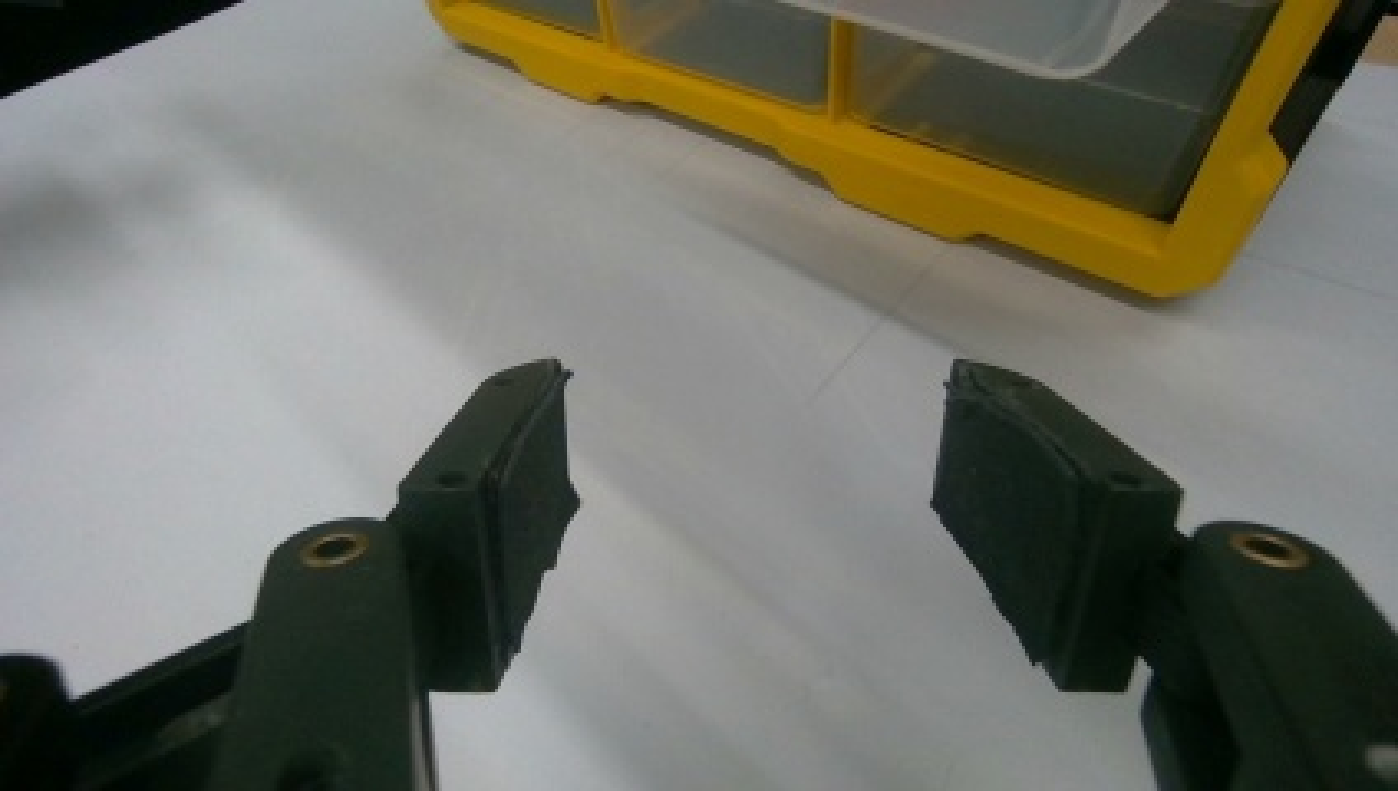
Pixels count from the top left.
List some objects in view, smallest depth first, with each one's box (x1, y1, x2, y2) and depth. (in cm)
1. clear plastic container: [851, 0, 1276, 218], 20.3 cm
2. yellow drawer organizer: [429, 0, 1345, 297], 20.7 cm

